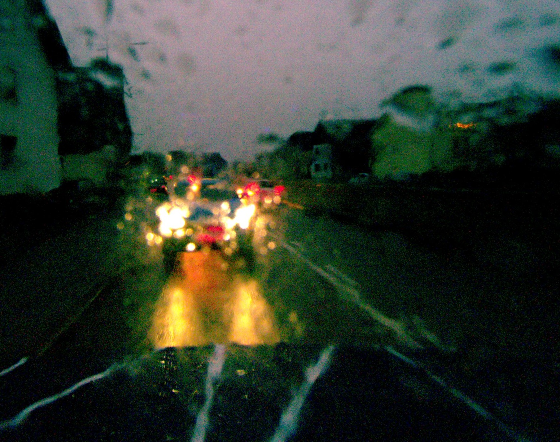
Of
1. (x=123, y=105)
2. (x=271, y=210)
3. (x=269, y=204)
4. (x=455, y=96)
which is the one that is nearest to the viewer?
(x=269, y=204)

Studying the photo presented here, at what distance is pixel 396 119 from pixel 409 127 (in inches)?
90.3

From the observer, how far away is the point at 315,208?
1560 cm

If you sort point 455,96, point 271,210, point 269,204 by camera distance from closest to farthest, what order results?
1. point 269,204
2. point 271,210
3. point 455,96

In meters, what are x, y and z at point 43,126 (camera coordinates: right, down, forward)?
(-11.25, -4.39, 13.58)

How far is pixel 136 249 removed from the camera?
301 inches

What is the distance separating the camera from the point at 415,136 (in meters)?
36.9

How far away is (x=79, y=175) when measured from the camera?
892 inches

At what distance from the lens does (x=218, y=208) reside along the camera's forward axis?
22.1 ft

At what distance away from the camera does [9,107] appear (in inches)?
433

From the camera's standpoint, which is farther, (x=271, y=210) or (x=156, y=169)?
(x=156, y=169)

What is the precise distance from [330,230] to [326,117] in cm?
5046

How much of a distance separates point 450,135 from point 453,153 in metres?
1.81

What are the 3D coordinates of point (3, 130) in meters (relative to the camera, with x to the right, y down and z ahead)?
(-10.60, -3.38, 10.69)

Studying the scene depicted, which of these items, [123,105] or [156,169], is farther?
[156,169]

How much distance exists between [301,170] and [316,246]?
5932 centimetres

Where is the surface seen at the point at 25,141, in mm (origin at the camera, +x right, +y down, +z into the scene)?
(-10948, -3351, 12251)

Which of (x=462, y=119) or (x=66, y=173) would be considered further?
(x=462, y=119)

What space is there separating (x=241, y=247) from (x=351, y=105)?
177ft

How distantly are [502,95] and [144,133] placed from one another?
143ft

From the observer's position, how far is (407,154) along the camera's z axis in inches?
1505

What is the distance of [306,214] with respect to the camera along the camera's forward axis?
1496 centimetres

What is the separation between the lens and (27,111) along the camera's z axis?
1226 cm
